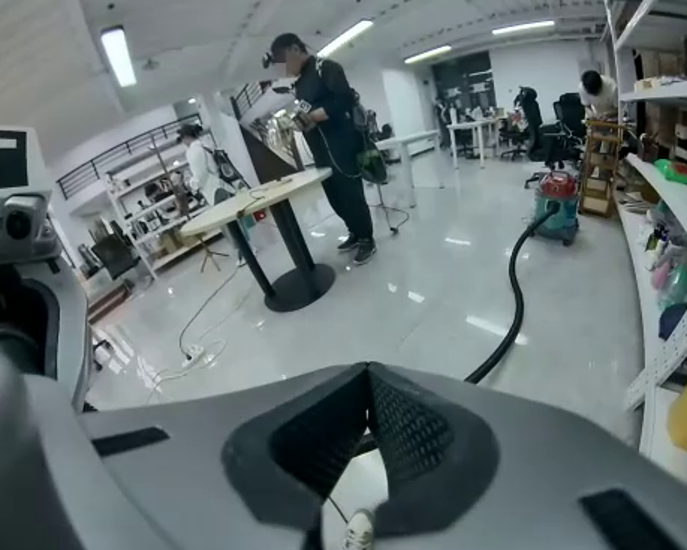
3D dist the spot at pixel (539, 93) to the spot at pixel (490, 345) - 629.5 cm.
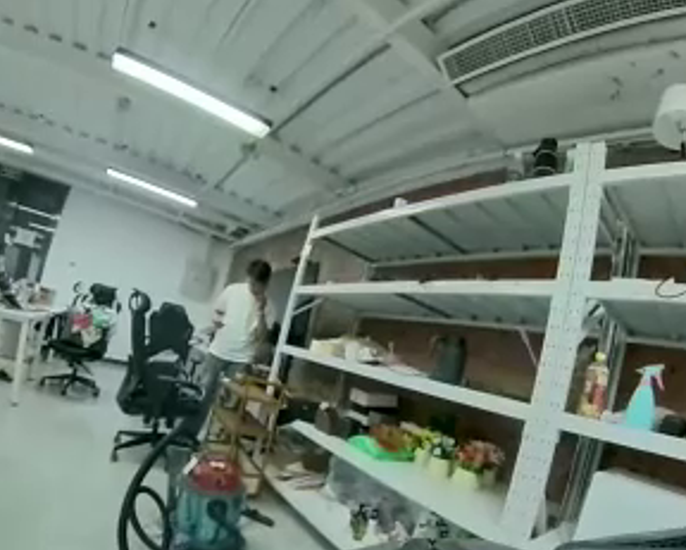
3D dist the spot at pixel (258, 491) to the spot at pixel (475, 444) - 147.2 cm.
